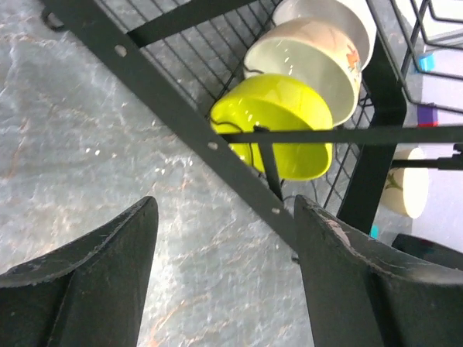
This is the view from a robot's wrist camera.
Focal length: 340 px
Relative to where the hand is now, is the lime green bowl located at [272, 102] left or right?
Right

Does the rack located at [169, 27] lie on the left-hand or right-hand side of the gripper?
Left

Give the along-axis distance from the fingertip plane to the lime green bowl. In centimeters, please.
11.3 centimeters

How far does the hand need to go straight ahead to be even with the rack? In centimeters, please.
8.9 centimeters

